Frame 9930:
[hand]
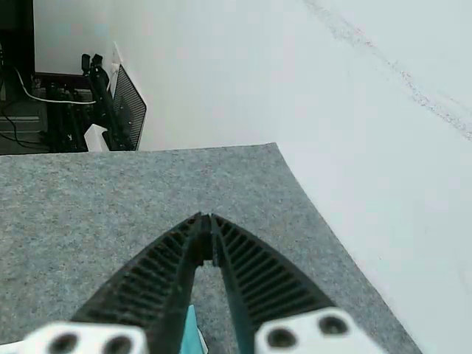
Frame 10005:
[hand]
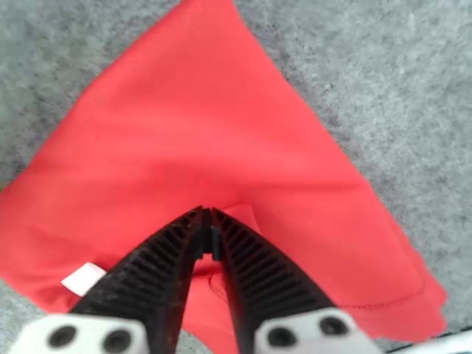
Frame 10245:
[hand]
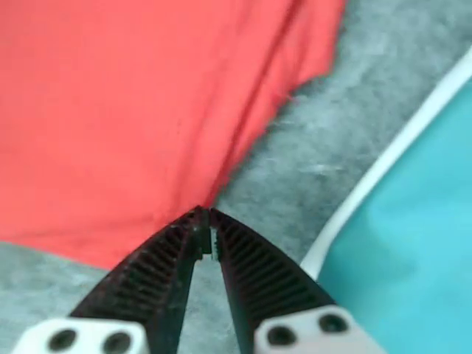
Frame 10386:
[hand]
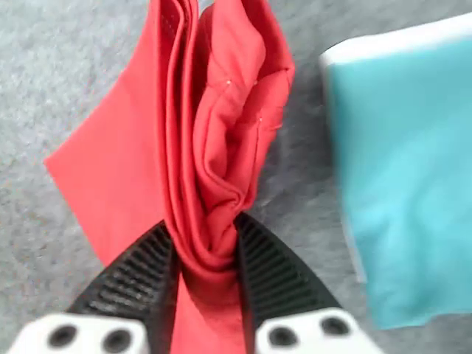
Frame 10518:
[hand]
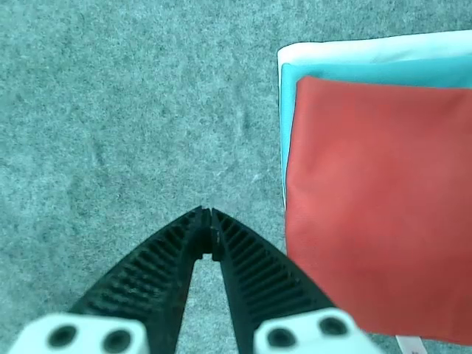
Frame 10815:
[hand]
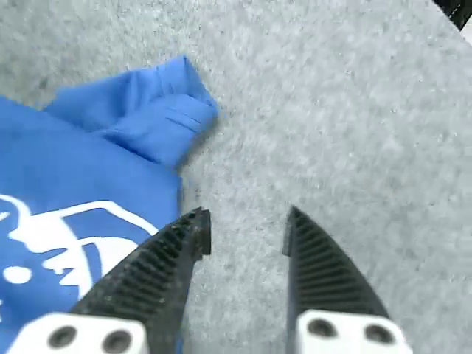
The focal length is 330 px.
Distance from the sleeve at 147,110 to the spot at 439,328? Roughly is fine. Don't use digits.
two hundred eighty millimetres
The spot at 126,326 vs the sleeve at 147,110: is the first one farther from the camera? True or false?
false
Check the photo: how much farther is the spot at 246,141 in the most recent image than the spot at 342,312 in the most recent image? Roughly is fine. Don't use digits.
one hundred fifty-six millimetres
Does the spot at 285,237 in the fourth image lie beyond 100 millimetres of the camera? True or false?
true
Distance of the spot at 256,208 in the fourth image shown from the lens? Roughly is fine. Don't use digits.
two hundred thirteen millimetres
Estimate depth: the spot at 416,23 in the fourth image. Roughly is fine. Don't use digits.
one hundred ninety millimetres
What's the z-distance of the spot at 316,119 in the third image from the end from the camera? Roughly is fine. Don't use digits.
two hundred three millimetres
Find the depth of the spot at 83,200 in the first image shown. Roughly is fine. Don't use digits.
three hundred ninety-one millimetres
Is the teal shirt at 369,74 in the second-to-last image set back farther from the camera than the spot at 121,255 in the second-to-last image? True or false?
false
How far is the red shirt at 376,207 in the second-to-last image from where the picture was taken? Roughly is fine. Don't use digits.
one hundred ninety-three millimetres
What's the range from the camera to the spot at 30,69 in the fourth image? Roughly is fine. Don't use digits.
two hundred thirty-seven millimetres
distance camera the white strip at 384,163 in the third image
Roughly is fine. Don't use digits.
one hundred twenty-six millimetres
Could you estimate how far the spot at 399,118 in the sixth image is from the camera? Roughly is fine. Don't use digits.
two hundred fifty-seven millimetres
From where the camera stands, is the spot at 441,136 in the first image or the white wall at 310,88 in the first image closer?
the spot at 441,136 in the first image
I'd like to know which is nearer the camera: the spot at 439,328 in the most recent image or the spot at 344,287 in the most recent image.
the spot at 344,287 in the most recent image
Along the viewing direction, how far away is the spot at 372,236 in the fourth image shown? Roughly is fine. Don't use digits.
one hundred seventy-seven millimetres
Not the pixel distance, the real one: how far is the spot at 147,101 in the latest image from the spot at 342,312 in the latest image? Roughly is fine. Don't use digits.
one hundred eighty-six millimetres
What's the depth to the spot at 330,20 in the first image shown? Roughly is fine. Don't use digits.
four hundred sixty millimetres
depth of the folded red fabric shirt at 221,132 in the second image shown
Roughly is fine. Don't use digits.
one hundred thirty-eight millimetres
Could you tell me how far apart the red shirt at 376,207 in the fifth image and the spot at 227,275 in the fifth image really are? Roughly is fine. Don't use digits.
one hundred twenty-five millimetres
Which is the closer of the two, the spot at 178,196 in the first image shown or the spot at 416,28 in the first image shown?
the spot at 416,28 in the first image shown
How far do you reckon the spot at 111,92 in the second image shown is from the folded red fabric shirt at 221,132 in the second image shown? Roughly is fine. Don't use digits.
forty-seven millimetres
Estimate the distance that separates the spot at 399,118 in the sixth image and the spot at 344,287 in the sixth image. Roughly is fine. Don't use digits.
two hundred five millimetres
